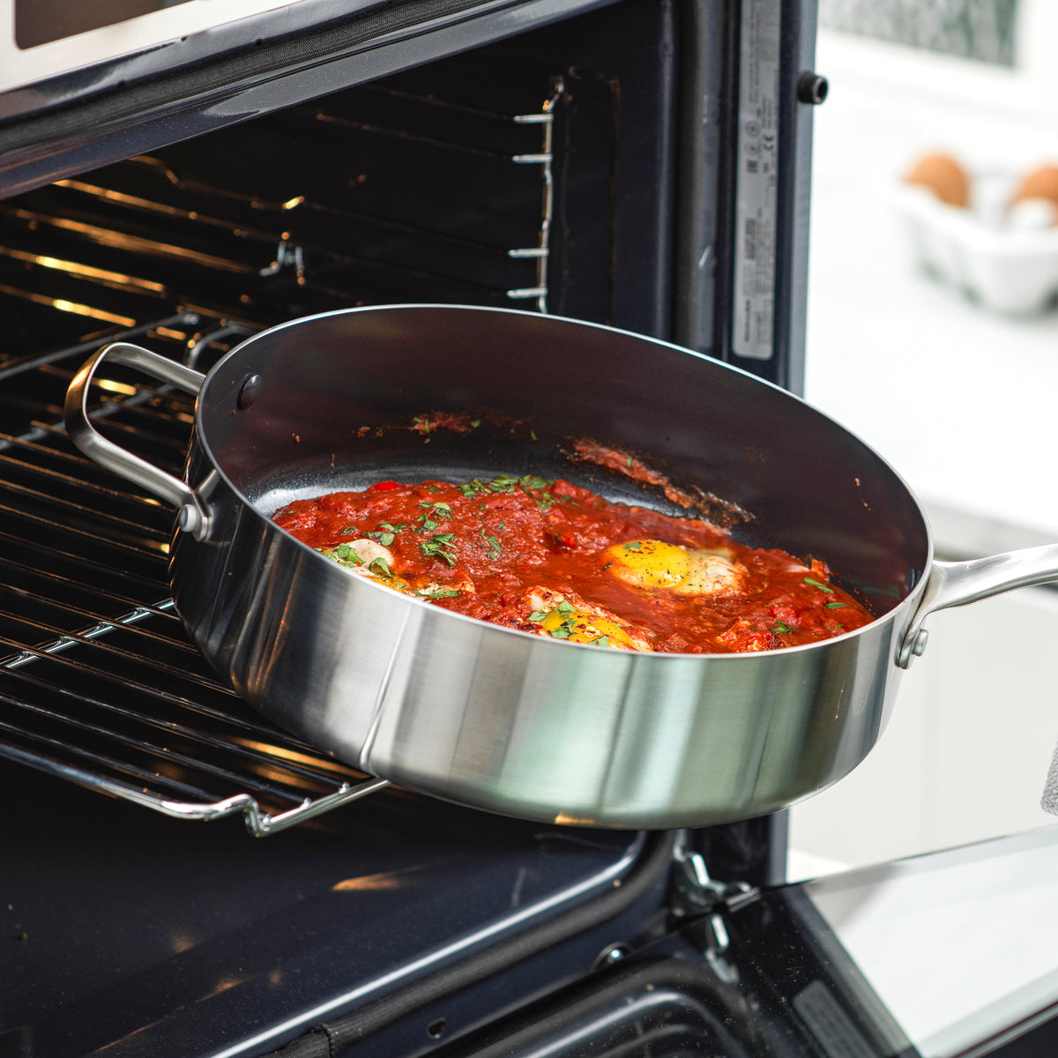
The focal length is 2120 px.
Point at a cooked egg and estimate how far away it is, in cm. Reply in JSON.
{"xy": [672, 568], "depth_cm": 81.8}
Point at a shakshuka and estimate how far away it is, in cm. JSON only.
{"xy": [575, 564], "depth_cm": 81.2}
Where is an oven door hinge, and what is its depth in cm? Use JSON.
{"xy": [707, 905], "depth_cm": 90.0}
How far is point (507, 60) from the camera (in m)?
0.85
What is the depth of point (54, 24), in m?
0.62
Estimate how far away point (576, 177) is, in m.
0.85
